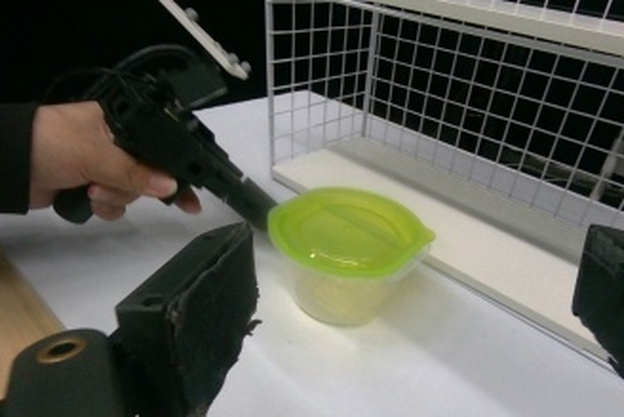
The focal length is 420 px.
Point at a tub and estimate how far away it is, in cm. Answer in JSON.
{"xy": [347, 252], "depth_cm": 27.2}
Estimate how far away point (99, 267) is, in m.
0.31
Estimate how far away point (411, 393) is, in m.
0.25
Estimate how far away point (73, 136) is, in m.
0.26
